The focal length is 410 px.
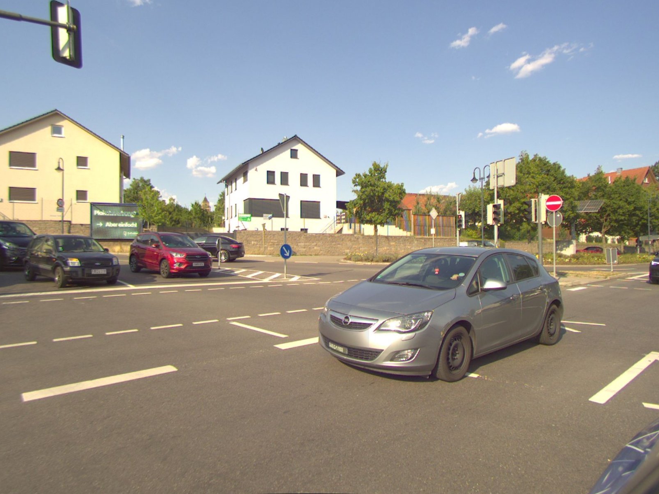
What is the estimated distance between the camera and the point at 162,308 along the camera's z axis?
8456 mm

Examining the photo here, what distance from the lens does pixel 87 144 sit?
34533 mm

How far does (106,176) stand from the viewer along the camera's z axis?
3517 cm

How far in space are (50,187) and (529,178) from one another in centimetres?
3852

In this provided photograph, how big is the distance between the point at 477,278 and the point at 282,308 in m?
4.82

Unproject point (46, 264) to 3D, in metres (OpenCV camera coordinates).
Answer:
(-8.56, 0.53, 12.00)

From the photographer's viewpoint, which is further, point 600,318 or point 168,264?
point 168,264

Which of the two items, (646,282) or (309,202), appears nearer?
(646,282)

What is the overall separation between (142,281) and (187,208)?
67954 millimetres

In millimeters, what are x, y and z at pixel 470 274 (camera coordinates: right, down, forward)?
(1730, 328, 5127)

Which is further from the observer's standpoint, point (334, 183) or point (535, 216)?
point (334, 183)

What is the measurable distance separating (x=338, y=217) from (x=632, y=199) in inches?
1039

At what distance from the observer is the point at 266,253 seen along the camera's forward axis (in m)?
33.8

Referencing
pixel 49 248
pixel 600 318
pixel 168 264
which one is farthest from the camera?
pixel 168 264

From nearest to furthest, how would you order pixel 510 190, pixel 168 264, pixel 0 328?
1. pixel 0 328
2. pixel 168 264
3. pixel 510 190

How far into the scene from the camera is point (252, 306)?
9.02 metres

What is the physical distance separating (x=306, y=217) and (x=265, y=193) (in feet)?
17.0

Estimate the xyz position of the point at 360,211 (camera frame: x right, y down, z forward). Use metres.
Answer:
(2.19, -2.45, 29.75)

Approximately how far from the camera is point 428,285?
199 inches

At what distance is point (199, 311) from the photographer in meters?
8.27

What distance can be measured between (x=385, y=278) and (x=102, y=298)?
735 cm

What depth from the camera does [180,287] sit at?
12007 millimetres

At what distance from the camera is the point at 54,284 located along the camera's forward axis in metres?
11.9
